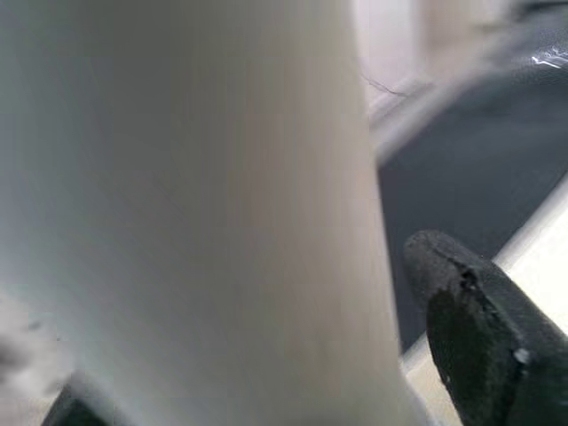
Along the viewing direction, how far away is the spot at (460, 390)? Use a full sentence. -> Looking through the camera, the spot at (460, 390) is about 6.6 centimeters away.
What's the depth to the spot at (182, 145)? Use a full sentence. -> By my estimate, the spot at (182, 145) is 4.8 centimeters from the camera.
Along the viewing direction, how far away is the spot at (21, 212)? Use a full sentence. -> The distance between the lens and the spot at (21, 212) is 5.6 centimeters.
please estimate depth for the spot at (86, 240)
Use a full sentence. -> The z-distance from the camera to the spot at (86, 240) is 5.4 centimeters.
